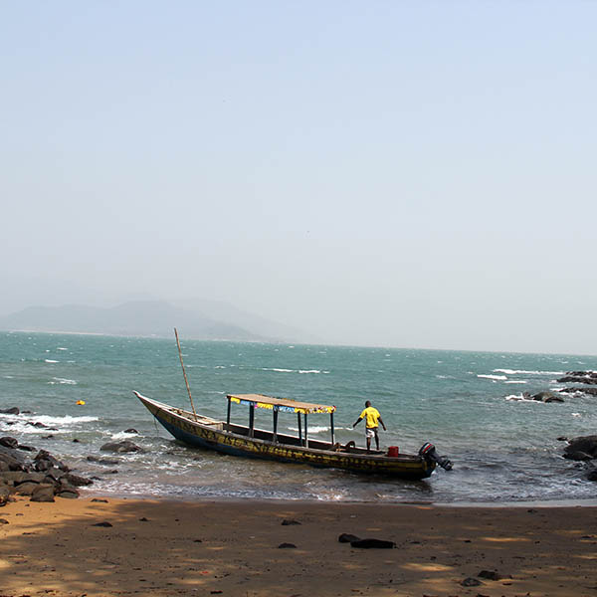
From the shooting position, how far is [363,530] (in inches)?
527

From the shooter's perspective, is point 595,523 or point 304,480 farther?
point 304,480

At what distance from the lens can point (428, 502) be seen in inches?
711

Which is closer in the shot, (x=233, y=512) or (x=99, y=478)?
(x=233, y=512)

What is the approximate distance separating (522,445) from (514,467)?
6381 millimetres

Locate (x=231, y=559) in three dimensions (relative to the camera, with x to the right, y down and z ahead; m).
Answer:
(-1.13, 4.38, 10.41)

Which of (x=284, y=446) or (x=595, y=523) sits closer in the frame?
(x=595, y=523)

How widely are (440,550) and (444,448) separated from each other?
17304mm

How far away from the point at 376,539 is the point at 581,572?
350 cm

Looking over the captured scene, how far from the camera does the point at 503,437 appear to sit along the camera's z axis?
105 feet

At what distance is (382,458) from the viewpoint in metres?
21.3

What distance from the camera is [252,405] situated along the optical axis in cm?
2402

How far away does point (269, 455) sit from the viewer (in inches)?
928

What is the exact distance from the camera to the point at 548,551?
11180 mm

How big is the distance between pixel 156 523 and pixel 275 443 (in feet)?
32.9

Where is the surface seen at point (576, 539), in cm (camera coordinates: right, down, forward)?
(555, 482, 1240)

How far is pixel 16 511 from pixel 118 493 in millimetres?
4098

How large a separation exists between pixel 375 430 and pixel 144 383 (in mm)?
37566

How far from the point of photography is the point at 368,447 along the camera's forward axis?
22547 mm

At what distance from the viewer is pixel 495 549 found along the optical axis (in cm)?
1140

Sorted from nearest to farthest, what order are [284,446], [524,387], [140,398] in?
[284,446]
[140,398]
[524,387]

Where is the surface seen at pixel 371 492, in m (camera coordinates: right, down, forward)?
(2.29, 6.07, 19.48)

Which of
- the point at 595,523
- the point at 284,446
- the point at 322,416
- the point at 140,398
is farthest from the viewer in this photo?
the point at 322,416
